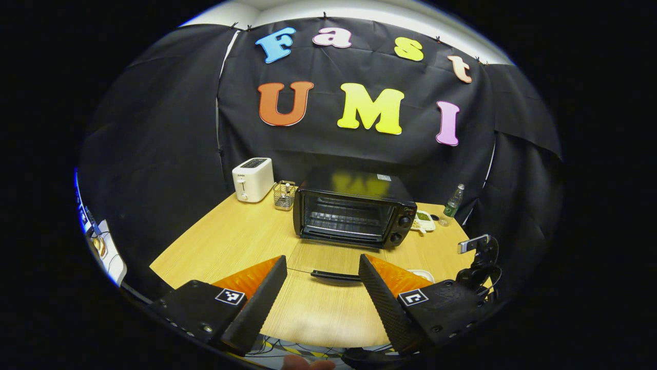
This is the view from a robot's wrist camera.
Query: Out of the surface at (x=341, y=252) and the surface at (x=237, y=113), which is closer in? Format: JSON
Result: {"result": "surface at (x=341, y=252)"}
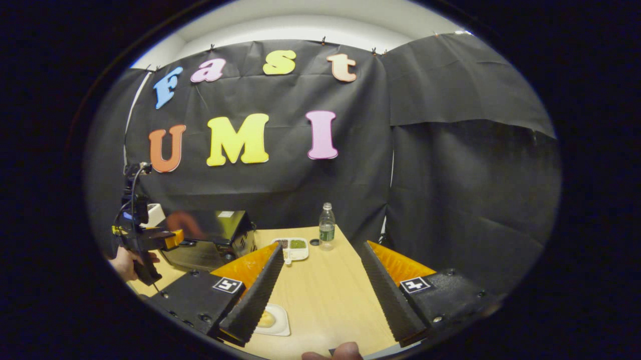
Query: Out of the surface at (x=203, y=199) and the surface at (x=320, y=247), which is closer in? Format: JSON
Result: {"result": "surface at (x=320, y=247)"}
